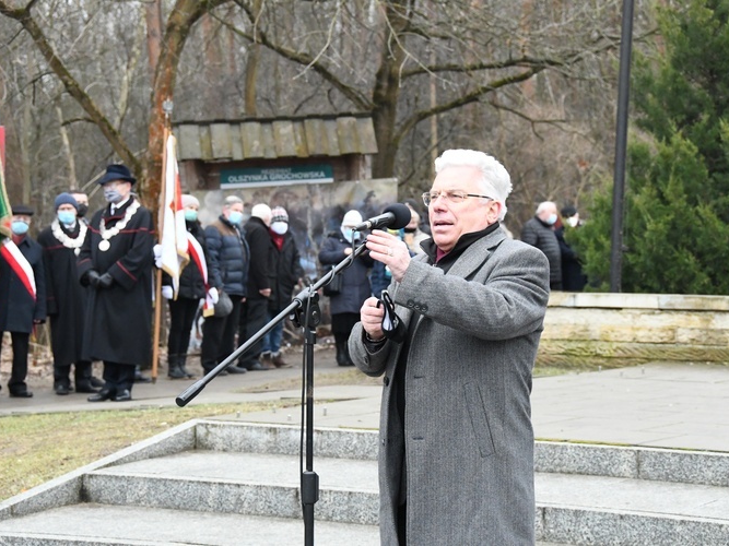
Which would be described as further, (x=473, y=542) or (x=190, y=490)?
(x=190, y=490)

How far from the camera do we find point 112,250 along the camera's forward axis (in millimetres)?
12468

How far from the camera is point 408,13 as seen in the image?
63.6 ft

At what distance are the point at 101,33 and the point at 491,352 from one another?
26.4 m

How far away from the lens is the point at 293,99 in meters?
32.7

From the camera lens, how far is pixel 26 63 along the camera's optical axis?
23388 mm

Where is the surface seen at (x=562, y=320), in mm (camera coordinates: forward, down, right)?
(13071, 452, 1882)

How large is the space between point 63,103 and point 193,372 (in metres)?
17.6

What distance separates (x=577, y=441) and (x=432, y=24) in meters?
12.0

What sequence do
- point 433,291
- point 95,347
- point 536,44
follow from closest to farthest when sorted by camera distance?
point 433,291
point 95,347
point 536,44

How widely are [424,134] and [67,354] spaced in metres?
20.5

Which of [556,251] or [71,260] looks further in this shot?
[556,251]

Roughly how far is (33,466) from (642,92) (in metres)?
7.66

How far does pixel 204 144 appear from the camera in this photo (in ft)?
57.9

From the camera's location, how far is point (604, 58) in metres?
20.8

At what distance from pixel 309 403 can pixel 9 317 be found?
9265 mm

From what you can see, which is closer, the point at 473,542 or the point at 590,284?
the point at 473,542

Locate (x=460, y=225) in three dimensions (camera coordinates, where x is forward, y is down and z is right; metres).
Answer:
(4.40, -0.15, 0.31)

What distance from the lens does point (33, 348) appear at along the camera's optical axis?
789 inches

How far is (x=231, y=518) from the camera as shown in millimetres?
7816

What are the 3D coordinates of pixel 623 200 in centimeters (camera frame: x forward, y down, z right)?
(1335, -71, 252)

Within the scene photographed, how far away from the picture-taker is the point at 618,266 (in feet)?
43.4

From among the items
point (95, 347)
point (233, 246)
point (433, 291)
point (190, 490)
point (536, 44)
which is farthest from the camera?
point (536, 44)
